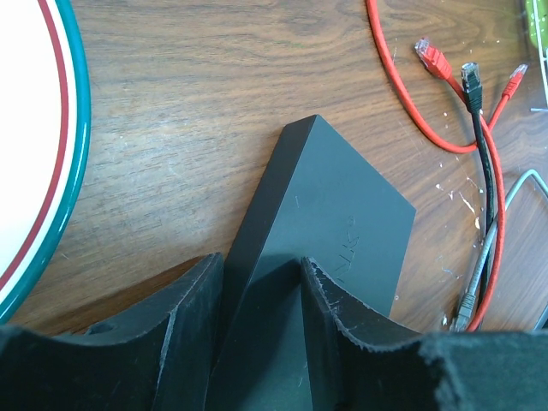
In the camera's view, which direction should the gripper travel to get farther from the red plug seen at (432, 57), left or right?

left

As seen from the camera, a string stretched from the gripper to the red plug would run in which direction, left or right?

right

